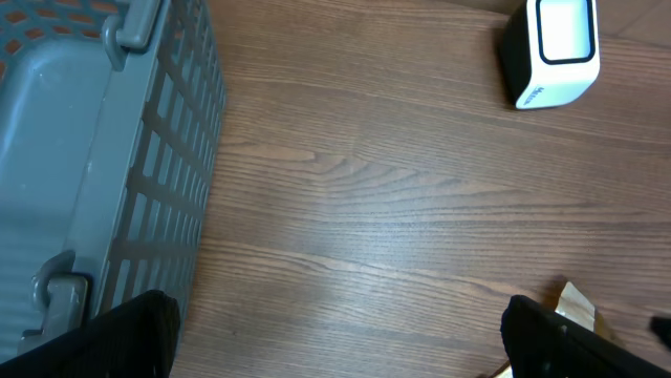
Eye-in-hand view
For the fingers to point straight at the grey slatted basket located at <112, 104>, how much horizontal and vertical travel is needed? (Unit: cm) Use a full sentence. You point straight at the grey slatted basket located at <112, 104> after moving 10.4 centimetres left and 3.9 centimetres up.
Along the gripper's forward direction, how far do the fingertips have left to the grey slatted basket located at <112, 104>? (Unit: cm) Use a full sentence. Along where the gripper points, the separation between its tips and the grey slatted basket located at <112, 104> is 8.7 centimetres.
